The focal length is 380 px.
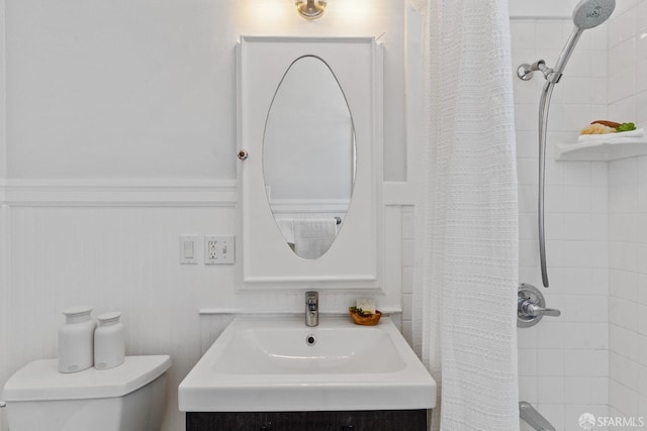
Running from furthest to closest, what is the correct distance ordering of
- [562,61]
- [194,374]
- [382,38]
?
1. [382,38]
2. [562,61]
3. [194,374]

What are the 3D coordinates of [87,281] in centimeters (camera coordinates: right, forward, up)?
(-90, 144, -25)

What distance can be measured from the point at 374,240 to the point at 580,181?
798mm

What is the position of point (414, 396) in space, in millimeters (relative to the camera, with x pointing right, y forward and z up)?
(232, 955, -459)

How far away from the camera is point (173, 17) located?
144 cm

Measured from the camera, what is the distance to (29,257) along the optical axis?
1428 mm

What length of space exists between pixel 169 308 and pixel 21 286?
56 centimetres

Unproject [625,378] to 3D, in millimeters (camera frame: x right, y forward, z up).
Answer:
(1050, 1312, -567)

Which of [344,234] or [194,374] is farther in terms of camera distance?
[344,234]

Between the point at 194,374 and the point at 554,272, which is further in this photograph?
the point at 554,272

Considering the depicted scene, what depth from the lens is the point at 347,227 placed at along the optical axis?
1.44m

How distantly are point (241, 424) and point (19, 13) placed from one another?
5.48ft

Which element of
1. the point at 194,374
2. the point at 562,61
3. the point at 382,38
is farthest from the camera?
the point at 382,38

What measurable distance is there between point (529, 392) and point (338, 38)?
1.50m

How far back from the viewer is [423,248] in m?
1.20

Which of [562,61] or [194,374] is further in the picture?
[562,61]

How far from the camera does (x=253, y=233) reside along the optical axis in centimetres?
143

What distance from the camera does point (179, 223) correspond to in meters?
1.45

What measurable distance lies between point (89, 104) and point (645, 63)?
1.95 metres

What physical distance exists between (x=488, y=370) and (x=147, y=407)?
109cm

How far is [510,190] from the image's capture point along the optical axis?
860mm

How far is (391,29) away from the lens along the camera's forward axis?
1.45 meters

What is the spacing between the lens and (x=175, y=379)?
145 centimetres
